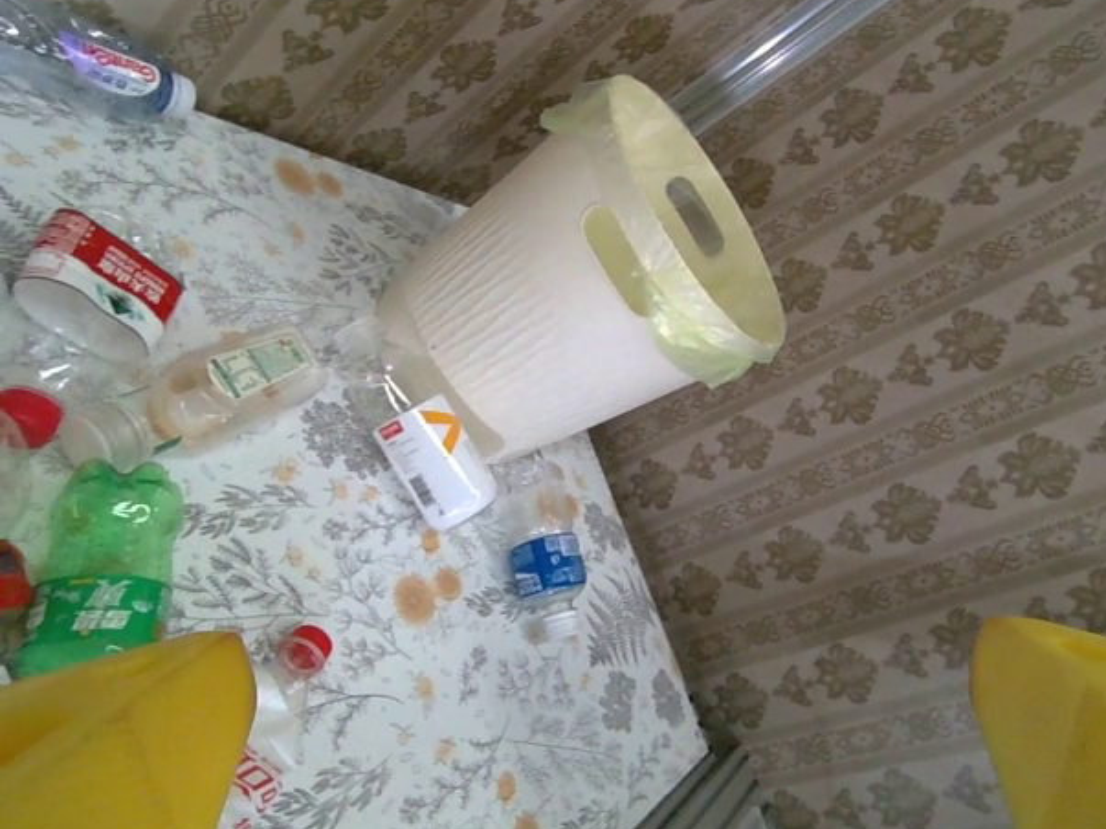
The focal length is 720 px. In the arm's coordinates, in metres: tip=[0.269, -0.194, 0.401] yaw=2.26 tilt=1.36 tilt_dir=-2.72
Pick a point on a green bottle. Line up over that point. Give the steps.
Green bottle: at (103, 591)
Spot straight below the gripper: left of the image
Gap right in the image ≈ 0.012 m
Gap up in the image ≈ 0.136 m
Image right, in the arm's axes = (cos(yaw), sin(yaw)) = (cos(2.26), sin(2.26)) = (-0.636, 0.772)
Image up, in the arm's axes = (-sin(yaw), cos(yaw)) = (-0.772, -0.636)
Move = gap right × image right + gap up × image up = 0.012 × (-0.636, 0.772) + 0.136 × (-0.772, -0.636) = (-0.113, -0.077) m
Target = tip + move = (0.269, -0.194) + (-0.113, -0.077) = (0.156, -0.271) m
Distance to move = √((-0.113)² + (-0.077)²) = 0.137 m
Lined up before moving (within 0.02 m)? 0.137 ≥ 0.02, so no
